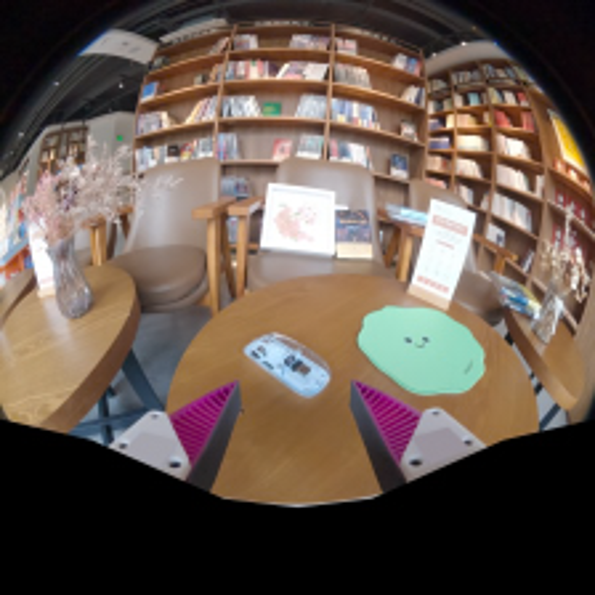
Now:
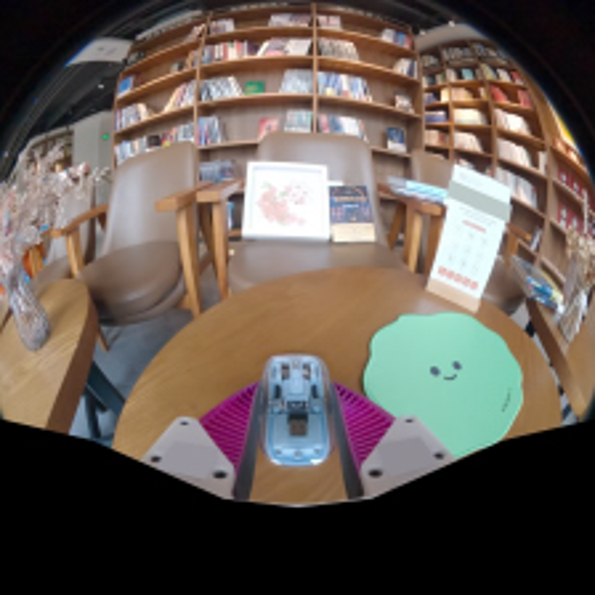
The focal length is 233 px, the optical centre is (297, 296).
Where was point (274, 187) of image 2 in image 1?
[289, 207]
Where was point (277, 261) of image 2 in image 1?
[290, 270]
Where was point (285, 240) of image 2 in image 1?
[296, 253]
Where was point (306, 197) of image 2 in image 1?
[316, 218]
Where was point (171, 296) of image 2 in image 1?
[195, 292]
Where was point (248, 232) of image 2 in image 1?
[265, 244]
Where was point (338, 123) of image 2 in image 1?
[347, 149]
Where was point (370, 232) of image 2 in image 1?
[368, 251]
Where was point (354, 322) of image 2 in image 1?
[351, 308]
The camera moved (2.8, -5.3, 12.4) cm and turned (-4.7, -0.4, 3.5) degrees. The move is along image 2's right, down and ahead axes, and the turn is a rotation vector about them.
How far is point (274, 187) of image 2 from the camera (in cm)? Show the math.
In image 1: (289, 207)
Lens distortion: too large to triangulate
Estimated depth ≈ 75.1 cm
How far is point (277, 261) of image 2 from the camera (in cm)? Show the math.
In image 1: (290, 270)
Lens distortion: small
Without the rotation = (290, 270) rotated by (4.7, 0.4, -3.5) degrees = (289, 251)
Disparity in x = 289 − 277 = 12 px
Pixels from centre = 289 − 297 = -8 px
Depth = (focal length × move right − pixels from centre × move ahead) ÷ disparity = (233 × 2.8 − (-8) × 12.4) ÷ 12 = (652.4 − (-99.2)) ÷ 12 = 751.6 ÷ 12 = 62.6 cm
